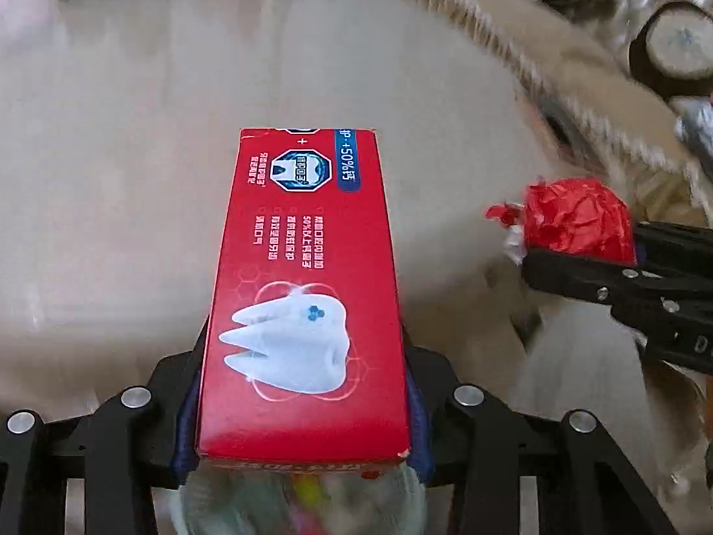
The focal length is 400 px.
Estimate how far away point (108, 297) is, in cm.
16.9
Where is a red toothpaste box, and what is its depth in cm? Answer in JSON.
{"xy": [302, 380], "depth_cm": 8.0}
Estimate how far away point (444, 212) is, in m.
0.238
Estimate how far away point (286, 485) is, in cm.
36.0
